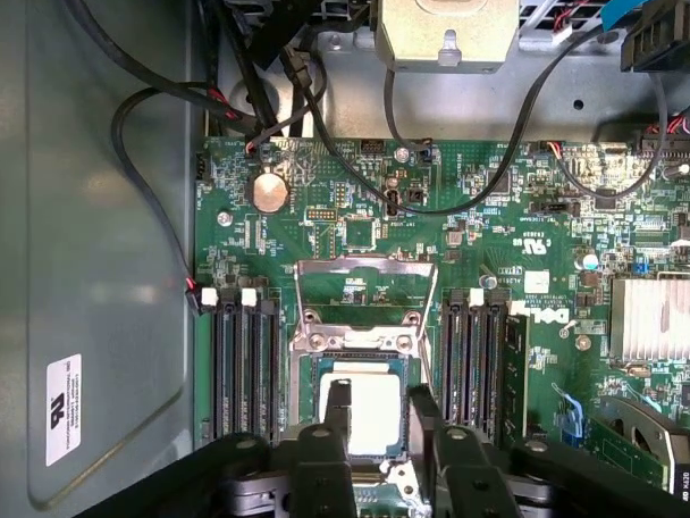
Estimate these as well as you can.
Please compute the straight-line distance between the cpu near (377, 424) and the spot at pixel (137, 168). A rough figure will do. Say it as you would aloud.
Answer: Seven inches.
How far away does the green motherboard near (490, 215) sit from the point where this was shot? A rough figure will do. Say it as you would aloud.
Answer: Nine inches.
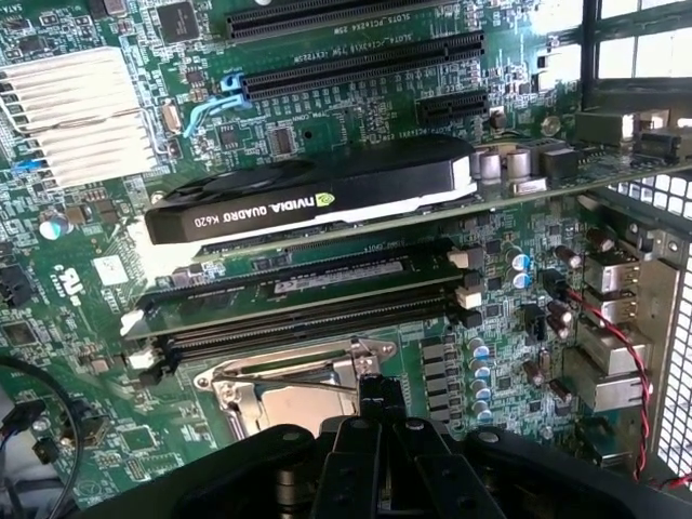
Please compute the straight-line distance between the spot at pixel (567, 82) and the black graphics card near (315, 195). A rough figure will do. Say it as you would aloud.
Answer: Five inches.
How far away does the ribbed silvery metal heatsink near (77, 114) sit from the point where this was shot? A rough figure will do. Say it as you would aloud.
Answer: Six inches.
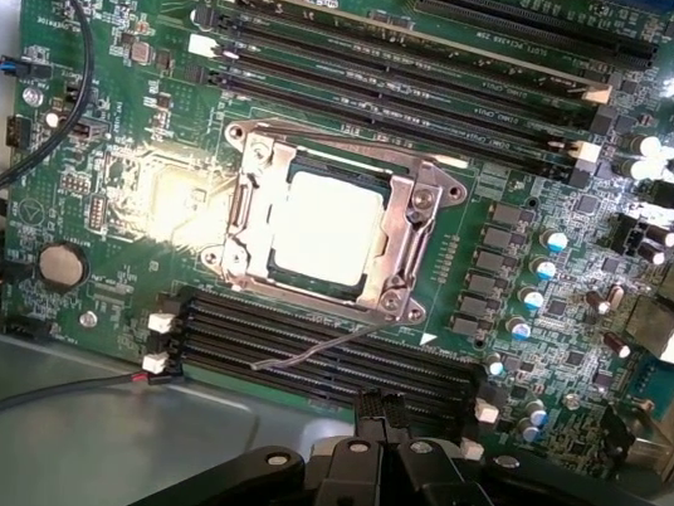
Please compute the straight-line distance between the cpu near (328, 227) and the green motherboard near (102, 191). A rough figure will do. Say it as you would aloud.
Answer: Four inches.
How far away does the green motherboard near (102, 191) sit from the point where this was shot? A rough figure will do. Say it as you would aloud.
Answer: Nine inches.
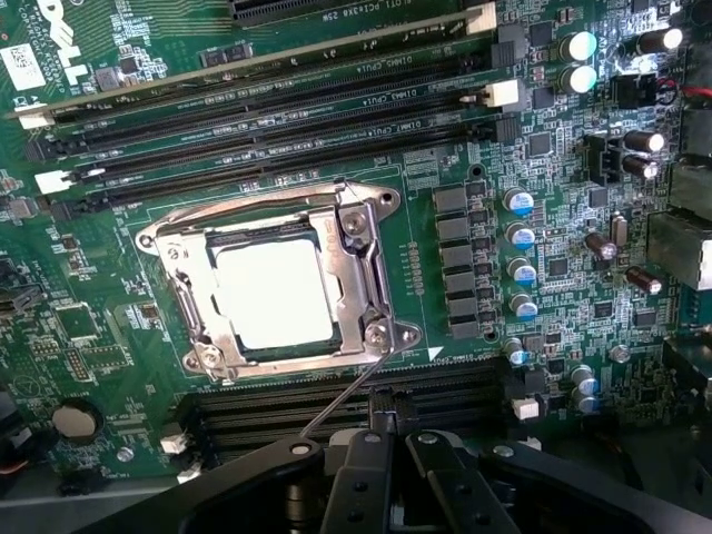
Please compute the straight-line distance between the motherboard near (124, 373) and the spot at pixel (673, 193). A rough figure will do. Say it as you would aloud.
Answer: Nine inches.
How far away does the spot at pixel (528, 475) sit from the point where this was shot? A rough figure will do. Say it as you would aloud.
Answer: Four inches.
